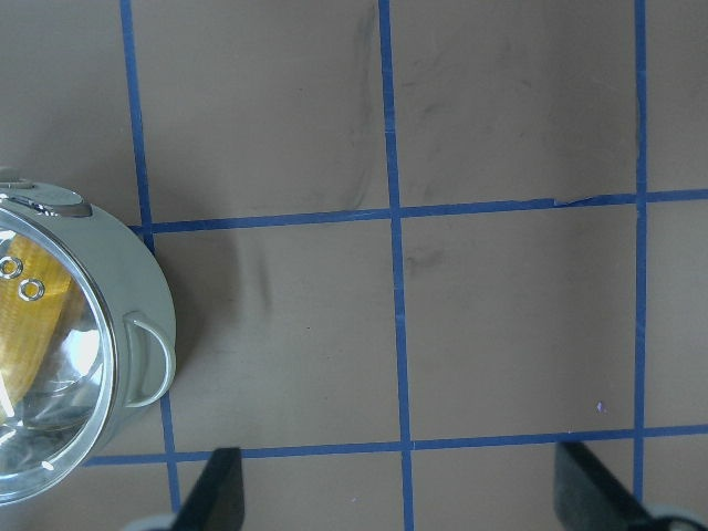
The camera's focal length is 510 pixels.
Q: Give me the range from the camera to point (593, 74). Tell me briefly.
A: Estimated at 0.477 metres.
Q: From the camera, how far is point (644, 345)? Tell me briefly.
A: Depth: 0.508 metres.
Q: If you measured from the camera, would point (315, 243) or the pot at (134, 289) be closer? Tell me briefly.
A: The pot at (134, 289) is closer to the camera.
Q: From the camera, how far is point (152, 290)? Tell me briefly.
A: 0.462 metres, roughly.
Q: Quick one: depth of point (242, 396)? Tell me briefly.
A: About 0.521 metres.
